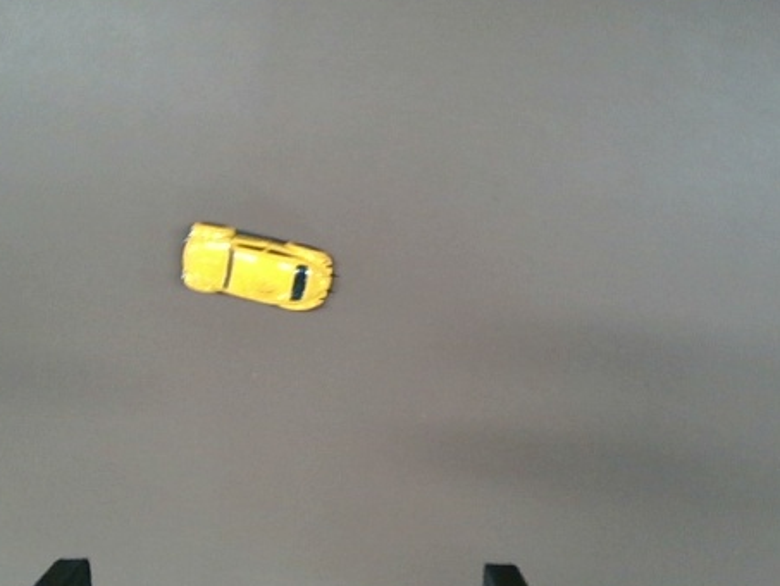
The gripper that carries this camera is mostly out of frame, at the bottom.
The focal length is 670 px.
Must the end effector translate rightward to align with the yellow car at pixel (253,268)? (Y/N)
N
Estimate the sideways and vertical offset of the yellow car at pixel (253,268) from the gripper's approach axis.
left 1.7 in, then up 2.8 in
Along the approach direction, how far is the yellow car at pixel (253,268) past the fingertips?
~11.9 in
